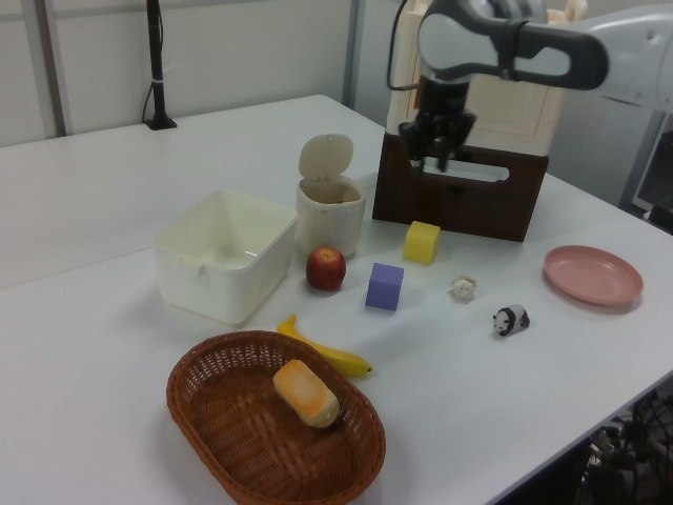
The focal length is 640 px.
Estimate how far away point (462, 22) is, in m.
0.76
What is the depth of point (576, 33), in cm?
67.5
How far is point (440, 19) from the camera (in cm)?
77.7
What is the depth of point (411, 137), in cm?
100.4
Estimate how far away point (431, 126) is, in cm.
101.1
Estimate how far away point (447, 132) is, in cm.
103.5
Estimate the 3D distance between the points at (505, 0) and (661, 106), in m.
0.24
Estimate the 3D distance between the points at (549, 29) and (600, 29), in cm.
5.4
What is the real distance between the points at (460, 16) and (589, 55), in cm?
16.9
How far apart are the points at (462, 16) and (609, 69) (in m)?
0.19
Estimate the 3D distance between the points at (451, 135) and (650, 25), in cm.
41.4
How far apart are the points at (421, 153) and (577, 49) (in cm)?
38.8
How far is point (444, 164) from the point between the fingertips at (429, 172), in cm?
2.7
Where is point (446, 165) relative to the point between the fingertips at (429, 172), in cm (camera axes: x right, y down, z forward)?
2.8, -1.0, -0.6
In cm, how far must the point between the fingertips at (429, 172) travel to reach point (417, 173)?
3.1
